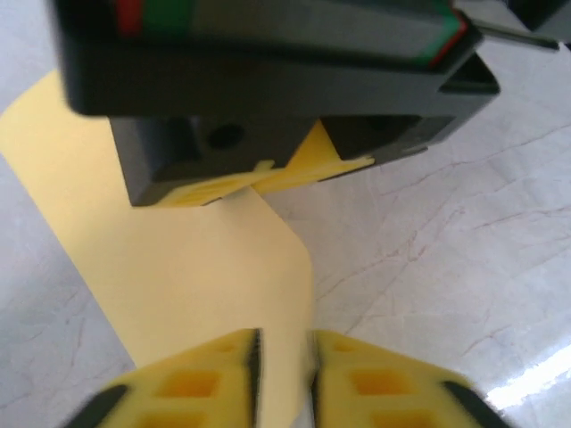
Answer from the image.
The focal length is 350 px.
Question: Who's closer to the camera, point 561,251 or point 53,318? Tell me briefly.
Answer: Point 561,251, it seems.

Question: What's the z-distance of point 332,234 from the camera? Answer in a sentence.
Answer: I'd say 5.3 in.

Question: Camera-to-point 439,140 range? Tell me briefly.
Answer: 3.0 in from the camera.

Question: In terms of depth, which comes first from the camera: point 42,413 or point 542,323? Answer in a sentence.
Answer: Point 542,323 is nearer.

Question: Measure point 332,234 to point 53,318, straight line. Tell me briefly.
Answer: 5.4 in

Question: What is the depth value of point 193,380? Tell me briefly.
Answer: Estimated at 2.8 in.

Question: For the log: distance between point 561,251 and point 193,380? Tell me briefly.
Answer: Estimated: 4.8 in.

Question: Can you measure point 542,323 to point 42,413? Tell me briefly.
Answer: Just about 8.2 in.

